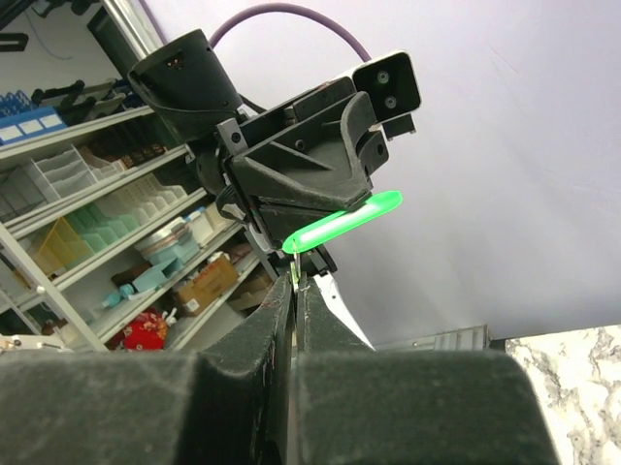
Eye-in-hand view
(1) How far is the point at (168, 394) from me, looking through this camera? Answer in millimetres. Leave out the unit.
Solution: 32
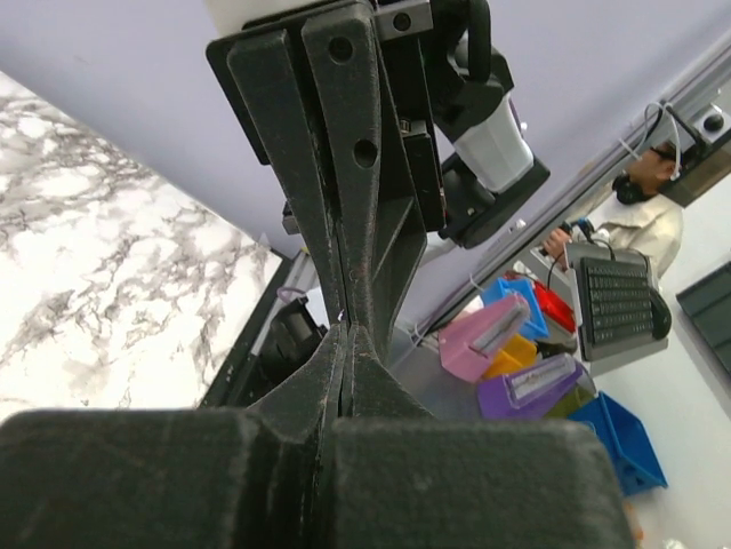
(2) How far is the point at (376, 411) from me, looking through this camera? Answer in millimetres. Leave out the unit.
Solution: 81
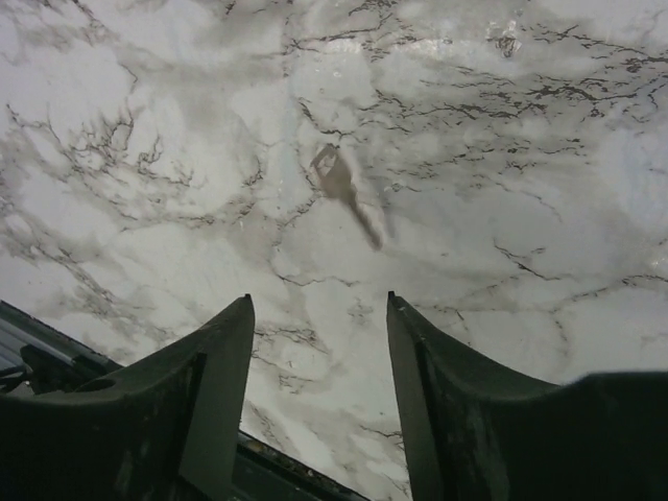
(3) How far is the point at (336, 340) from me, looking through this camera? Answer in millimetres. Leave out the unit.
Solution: 240
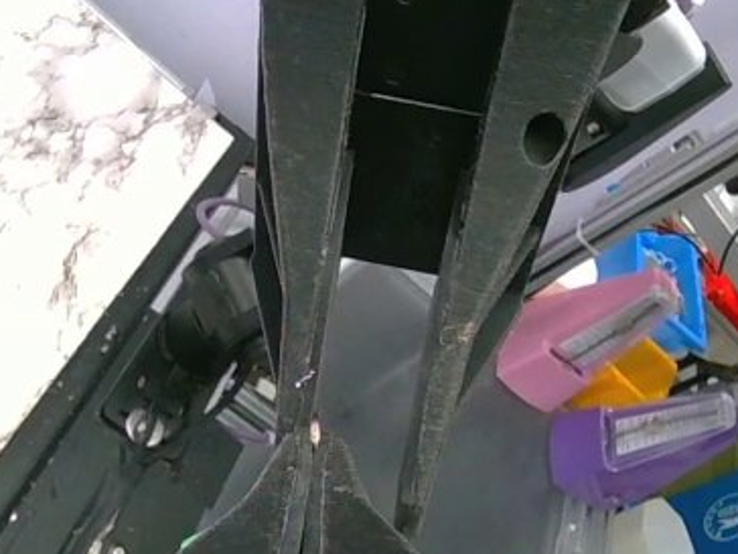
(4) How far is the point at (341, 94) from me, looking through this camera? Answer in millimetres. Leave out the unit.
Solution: 154
